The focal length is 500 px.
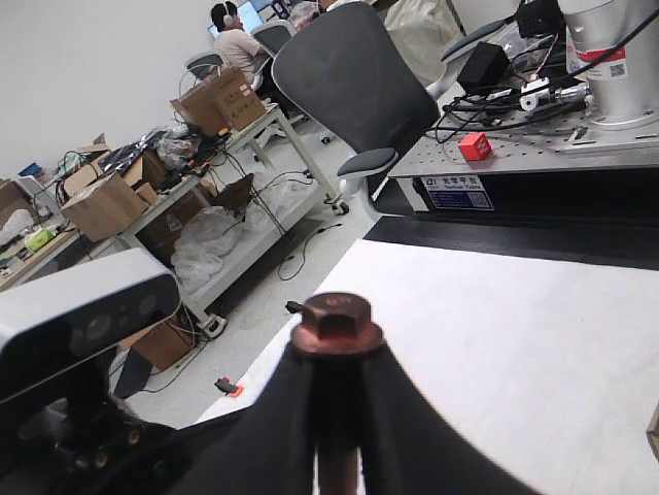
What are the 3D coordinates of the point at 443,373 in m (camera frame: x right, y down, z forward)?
(0.122, 0.162, 0.567)

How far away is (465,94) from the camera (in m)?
0.94

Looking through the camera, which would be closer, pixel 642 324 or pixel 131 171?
pixel 642 324

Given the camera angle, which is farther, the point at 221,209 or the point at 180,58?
the point at 180,58

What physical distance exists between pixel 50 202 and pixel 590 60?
3166mm

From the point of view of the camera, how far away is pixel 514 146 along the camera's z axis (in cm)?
75.3

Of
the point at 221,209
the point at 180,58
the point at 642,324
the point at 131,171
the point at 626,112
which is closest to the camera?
the point at 642,324

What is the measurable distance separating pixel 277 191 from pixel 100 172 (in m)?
0.95

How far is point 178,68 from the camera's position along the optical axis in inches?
181.20

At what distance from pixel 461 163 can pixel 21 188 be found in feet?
12.11

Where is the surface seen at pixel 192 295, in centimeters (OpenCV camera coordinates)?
(-74.8, 35.0, 268.0)

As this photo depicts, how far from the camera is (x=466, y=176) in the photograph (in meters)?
0.79

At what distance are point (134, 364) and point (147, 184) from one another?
109.1 centimetres

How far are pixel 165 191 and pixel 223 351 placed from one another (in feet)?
2.73

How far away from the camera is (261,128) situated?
2742mm

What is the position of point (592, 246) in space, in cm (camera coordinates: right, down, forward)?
(30.3, 2.1, 59.7)

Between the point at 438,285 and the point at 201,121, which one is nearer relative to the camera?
the point at 438,285

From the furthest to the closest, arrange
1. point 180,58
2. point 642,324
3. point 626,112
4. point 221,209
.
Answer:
point 180,58
point 221,209
point 626,112
point 642,324

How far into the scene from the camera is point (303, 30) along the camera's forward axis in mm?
1621

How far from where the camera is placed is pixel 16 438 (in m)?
0.18

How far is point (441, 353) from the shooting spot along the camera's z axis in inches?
23.37

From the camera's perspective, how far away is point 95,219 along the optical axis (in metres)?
2.26

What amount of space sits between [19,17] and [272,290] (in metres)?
3.02
